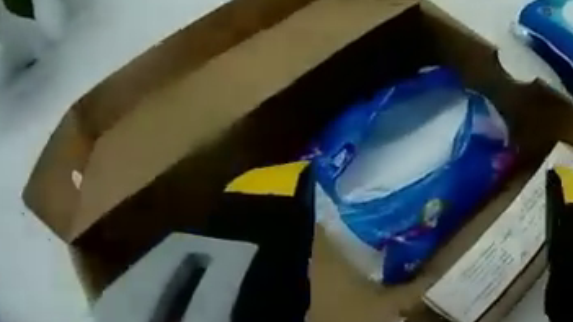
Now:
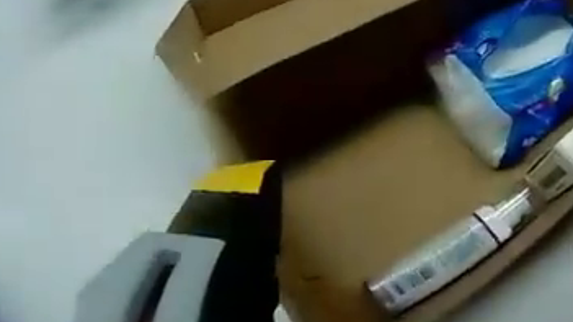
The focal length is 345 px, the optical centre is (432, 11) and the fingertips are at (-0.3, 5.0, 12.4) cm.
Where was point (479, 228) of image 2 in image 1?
out of view
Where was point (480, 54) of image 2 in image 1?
[337, 167]
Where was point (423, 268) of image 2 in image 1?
out of view
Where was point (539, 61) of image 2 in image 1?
[409, 176]
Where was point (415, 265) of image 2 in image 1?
out of view
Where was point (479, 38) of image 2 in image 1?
[338, 142]
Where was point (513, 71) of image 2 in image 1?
[374, 191]
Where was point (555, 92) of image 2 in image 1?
[432, 216]
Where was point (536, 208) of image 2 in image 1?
out of view
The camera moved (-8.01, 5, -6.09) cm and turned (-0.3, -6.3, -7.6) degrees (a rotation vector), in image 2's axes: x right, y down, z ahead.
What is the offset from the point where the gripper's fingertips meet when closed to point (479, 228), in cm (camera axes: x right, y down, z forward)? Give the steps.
Same point in image 1: out of view, so can't triangulate
Depth by eye ~ 17.2 cm
Right of the camera ~ 2.7 cm
Down from the camera ~ 12.7 cm
From the fingertips = (right, down, depth) - fingertips = (2.7, 12.7, 17.2) - (-0.3, 5.0, 12.4) = (3.0, 7.7, 4.8) cm
Between the fingers? no
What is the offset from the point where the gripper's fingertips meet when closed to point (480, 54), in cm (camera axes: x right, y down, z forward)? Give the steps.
Same point in image 1: (337, 167)
Lens distortion: too large to triangulate
Depth by eye ~ 24.2 cm
Right of the camera ~ 3.5 cm
Down from the camera ~ 3.1 cm
From the fingertips = (right, down, depth) - fingertips = (3.5, 3.1, 24.2) - (-0.3, 5.0, 12.4) = (3.8, -1.9, 11.8) cm
Between the fingers? no
